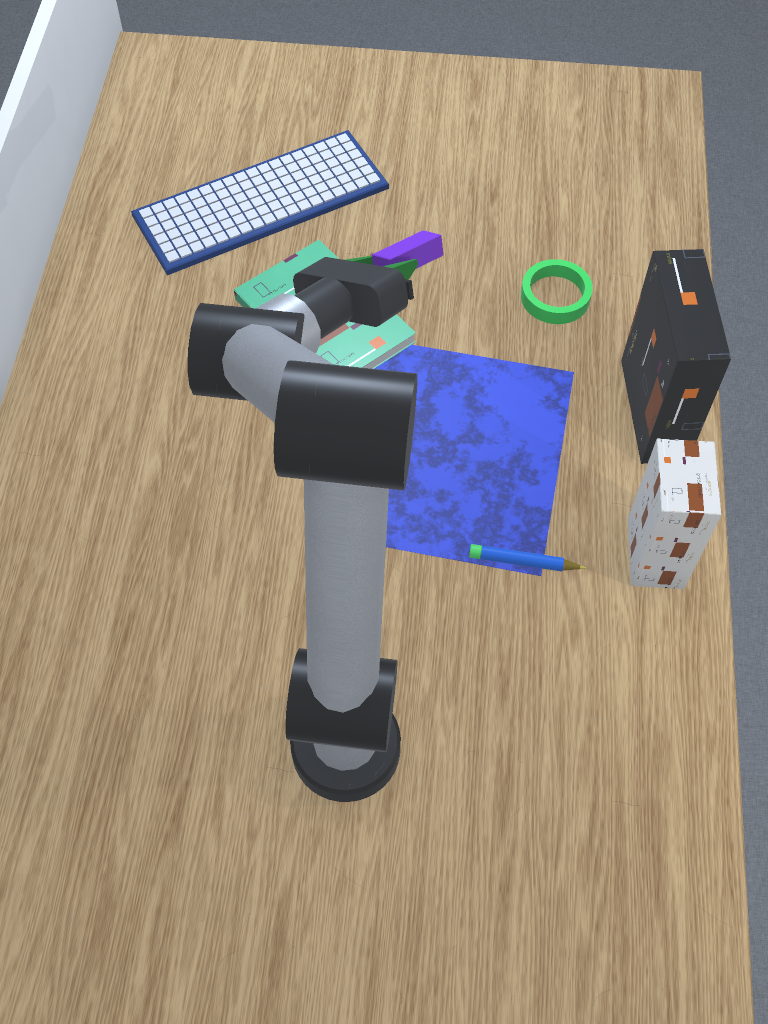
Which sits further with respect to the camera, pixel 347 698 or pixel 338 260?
pixel 338 260

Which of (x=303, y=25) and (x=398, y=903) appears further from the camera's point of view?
(x=303, y=25)

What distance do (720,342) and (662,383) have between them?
3.40 inches

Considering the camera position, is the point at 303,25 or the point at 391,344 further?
the point at 303,25

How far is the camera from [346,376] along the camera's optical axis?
90.2 cm

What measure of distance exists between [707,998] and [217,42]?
1.576m

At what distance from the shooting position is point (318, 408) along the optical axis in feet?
2.911

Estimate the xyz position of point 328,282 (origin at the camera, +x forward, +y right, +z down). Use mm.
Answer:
(1236, -58, -240)

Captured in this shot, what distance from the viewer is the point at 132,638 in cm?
139.4

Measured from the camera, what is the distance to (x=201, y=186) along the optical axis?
1745 mm

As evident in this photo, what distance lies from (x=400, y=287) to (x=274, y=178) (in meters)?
0.595

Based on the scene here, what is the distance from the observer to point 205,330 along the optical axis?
1135 millimetres

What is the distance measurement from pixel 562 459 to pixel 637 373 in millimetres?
146

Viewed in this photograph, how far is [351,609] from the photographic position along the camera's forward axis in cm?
103.9

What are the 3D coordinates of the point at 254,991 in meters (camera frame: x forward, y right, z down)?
(1.198, -0.131, 0.487)

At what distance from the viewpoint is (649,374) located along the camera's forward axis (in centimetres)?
145.7

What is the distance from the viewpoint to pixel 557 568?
1.429 m
